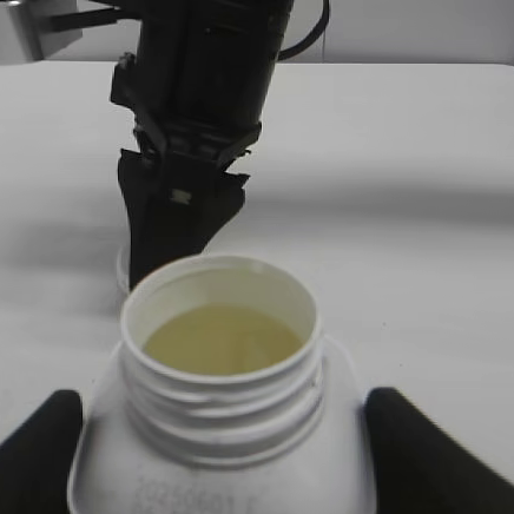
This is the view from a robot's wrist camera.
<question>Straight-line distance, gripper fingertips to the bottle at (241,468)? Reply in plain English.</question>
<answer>About 1.1 inches straight-line.</answer>
